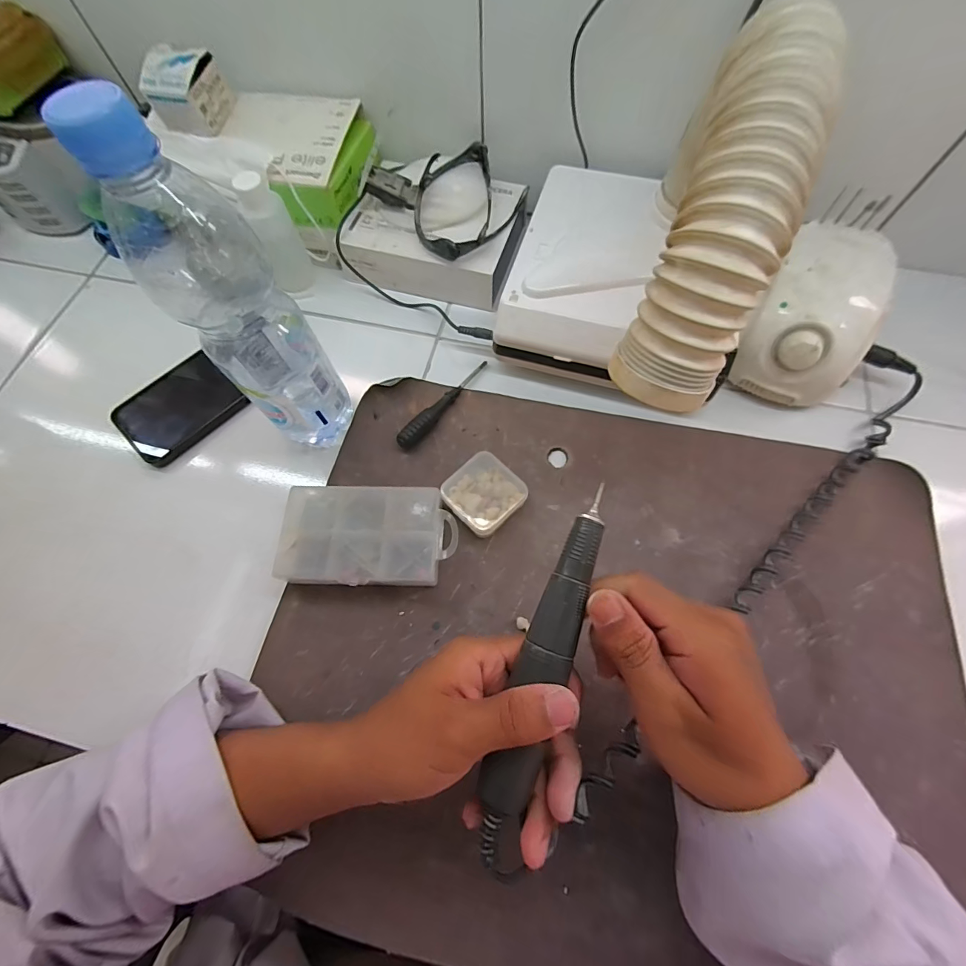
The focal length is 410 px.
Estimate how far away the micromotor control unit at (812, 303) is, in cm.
36.0
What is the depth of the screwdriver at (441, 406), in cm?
37.5
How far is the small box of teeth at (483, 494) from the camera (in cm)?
33.8
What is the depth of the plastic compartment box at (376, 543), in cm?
32.1
